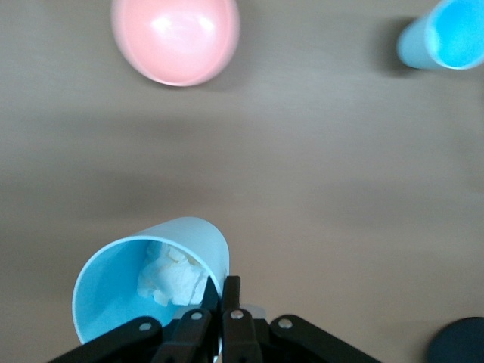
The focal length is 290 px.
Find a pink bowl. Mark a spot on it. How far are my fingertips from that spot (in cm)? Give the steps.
Where the fingertips would meet: at (224, 289), depth ≈ 16.4 cm
Pink bowl: at (178, 41), depth ≈ 36.8 cm
Ahead = object depth - fingertip depth = 36.8 - 16.4 = 20.4 cm
Right of the fingertips ≈ -7.1 cm
Down from the fingertips ≈ -23.8 cm
Straight-line distance = sqrt(ahead^2 + right^2 + down^2) = sqrt(20.4^2 + (-7.1)^2 + (-23.8)^2) = 32.1 cm
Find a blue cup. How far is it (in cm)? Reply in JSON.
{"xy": [444, 39], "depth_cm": 36.9}
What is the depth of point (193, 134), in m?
0.409
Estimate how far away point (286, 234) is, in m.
0.451
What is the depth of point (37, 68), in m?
0.384
